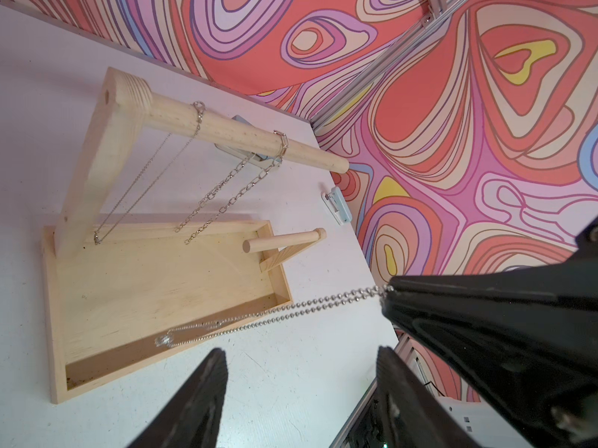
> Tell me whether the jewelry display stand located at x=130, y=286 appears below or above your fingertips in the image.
above
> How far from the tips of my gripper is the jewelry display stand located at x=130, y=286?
around 29.3 centimeters
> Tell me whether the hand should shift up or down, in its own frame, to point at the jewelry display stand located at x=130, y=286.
down
